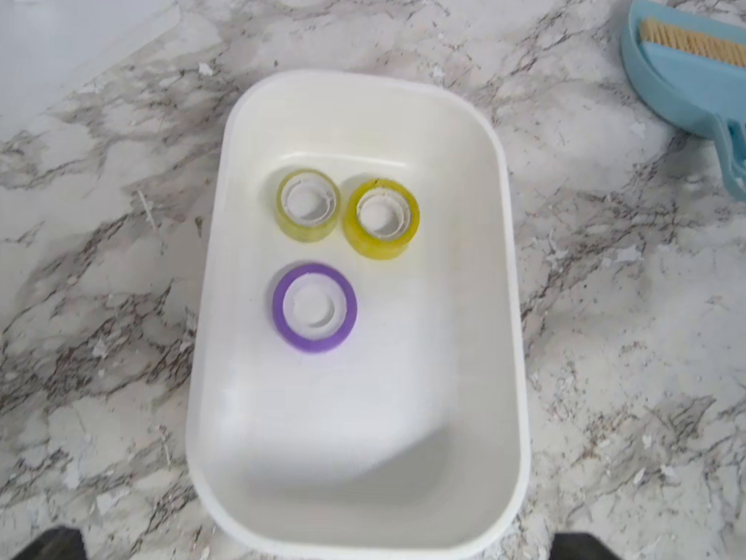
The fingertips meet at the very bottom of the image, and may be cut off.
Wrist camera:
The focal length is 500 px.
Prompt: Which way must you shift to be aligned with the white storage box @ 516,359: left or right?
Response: right

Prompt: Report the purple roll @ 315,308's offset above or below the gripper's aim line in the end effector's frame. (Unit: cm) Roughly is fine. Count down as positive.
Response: 7

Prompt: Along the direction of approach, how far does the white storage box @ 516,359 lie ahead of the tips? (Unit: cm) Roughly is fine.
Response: 14

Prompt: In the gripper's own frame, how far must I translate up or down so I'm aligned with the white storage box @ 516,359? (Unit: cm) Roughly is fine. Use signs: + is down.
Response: 6

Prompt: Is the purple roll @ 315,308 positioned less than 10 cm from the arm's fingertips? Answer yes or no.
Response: No

